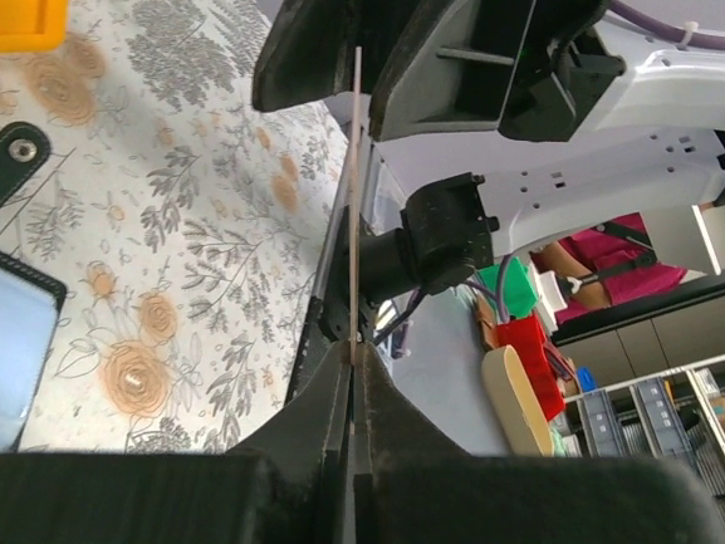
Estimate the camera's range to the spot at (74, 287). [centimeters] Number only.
27.0
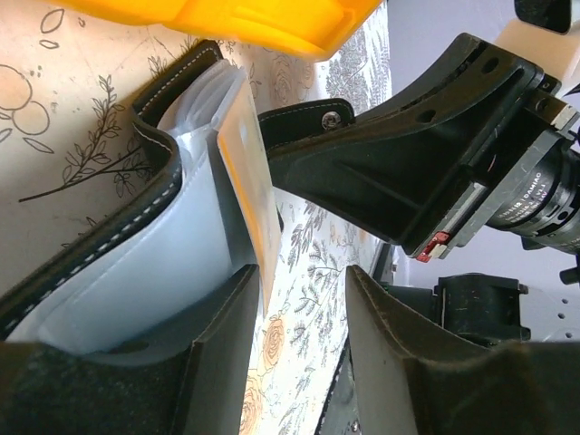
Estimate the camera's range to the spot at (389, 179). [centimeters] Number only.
19.2
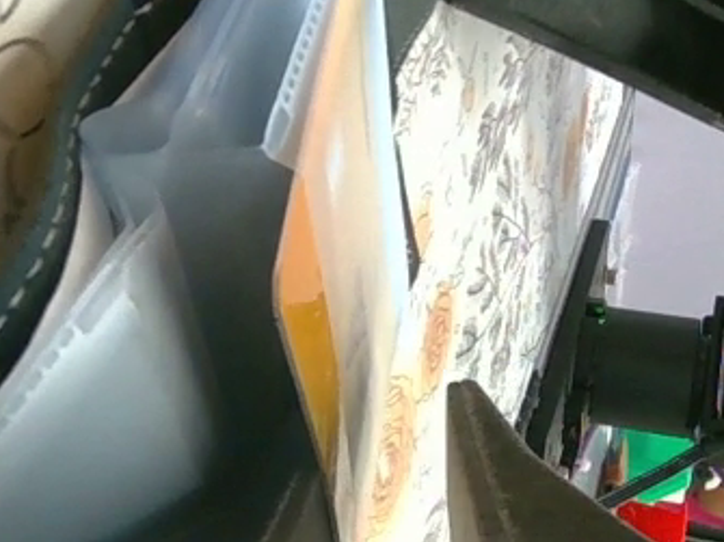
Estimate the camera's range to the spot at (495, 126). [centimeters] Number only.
28.0
